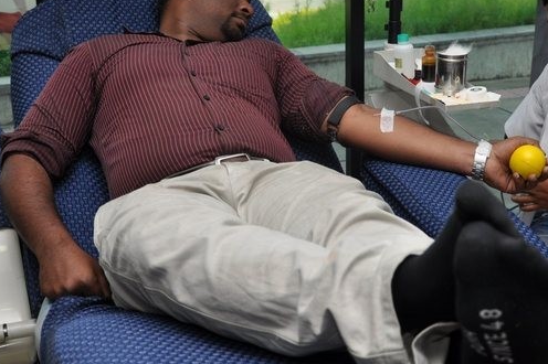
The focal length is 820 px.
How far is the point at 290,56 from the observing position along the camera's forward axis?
212 cm

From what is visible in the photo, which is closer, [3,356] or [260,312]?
[260,312]

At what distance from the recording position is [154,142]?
5.90ft

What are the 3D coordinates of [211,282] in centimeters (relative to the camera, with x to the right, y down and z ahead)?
(-10, 16, 131)

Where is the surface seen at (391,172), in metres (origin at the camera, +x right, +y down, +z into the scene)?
(0.26, -0.02, 1.80)

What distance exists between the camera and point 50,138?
182cm

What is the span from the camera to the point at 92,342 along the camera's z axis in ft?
4.32

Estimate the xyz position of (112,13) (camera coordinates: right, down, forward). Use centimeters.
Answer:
(-41, -43, 213)

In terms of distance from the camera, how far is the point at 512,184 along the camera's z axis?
69.4 inches

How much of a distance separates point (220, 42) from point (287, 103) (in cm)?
24

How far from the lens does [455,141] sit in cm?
182

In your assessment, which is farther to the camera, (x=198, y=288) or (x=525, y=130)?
(x=525, y=130)

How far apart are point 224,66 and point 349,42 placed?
0.60 metres

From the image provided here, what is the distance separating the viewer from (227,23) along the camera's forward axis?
2.09 meters

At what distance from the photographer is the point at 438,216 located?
1617 millimetres

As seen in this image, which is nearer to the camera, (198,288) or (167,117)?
(198,288)

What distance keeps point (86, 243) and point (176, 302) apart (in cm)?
44

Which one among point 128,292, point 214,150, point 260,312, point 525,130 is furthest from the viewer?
point 525,130

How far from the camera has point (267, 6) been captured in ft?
9.37

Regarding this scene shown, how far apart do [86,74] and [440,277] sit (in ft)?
3.81

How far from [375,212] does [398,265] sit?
0.77 feet

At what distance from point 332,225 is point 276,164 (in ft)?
1.29

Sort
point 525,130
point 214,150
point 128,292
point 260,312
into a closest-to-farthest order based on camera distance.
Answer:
point 260,312 → point 128,292 → point 214,150 → point 525,130
